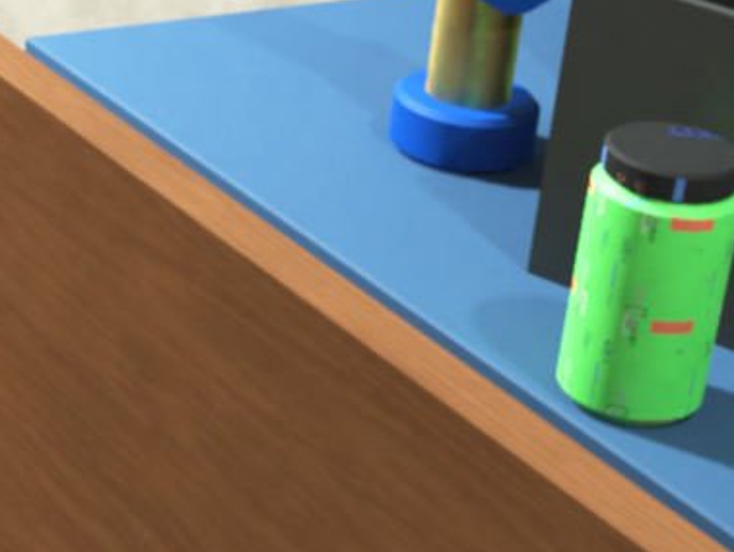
- depth of the spot at 630,409
- 1090 millimeters
- What's the depth of the jar at 651,273 in this frame?
- 1060 millimeters
- The spot at 705,348 from the jar at 651,273, distance?
- 56 millimeters
- What's the range from the camera to the spot at 140,311?
- 772 millimeters
- Seen from the camera, which is farther off, the spot at 377,129 or the spot at 657,18?
- the spot at 377,129
- Next: the spot at 527,249 or the spot at 705,348, which is closer to the camera?
- the spot at 705,348
- Camera distance of the spot at 569,164?
- 1206 millimeters
